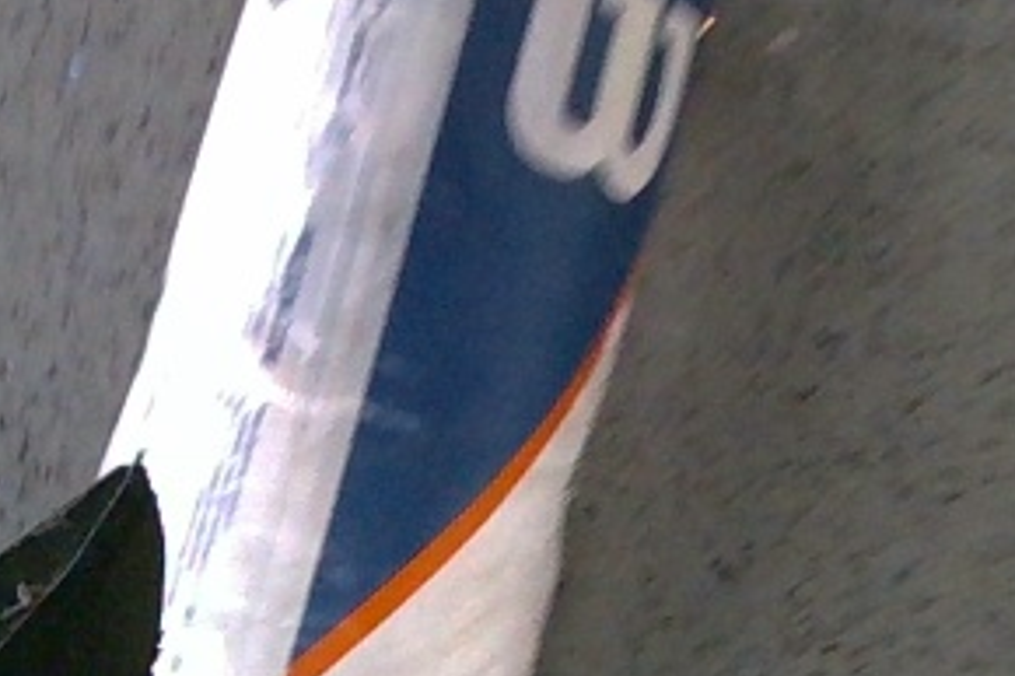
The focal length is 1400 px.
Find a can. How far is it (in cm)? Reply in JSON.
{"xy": [386, 323], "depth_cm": 19.5}
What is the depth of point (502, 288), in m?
0.200
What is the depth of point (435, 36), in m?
0.198
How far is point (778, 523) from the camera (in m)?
0.252
